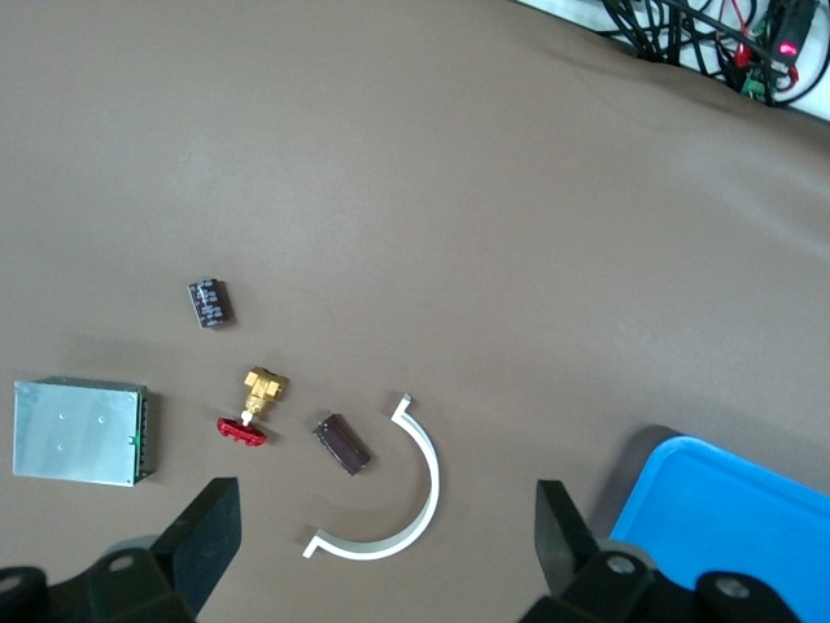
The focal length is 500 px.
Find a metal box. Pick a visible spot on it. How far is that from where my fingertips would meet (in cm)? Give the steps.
Where the fingertips would meet: at (387, 507), depth ≈ 16.4 cm
Metal box: at (79, 427), depth ≈ 50.8 cm
Forward = object depth − fingertip depth = 50.8 − 16.4 = 34.4 cm
Right of the fingertips ≈ -33.6 cm
Down from the fingertips ≈ 5.1 cm
Straight-line distance = √(forward² + right² + down²) = √(34.4² + (-33.6)² + 5.1²) = 48.4 cm
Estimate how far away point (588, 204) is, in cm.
51.4
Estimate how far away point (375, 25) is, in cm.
51.4
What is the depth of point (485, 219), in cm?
51.9
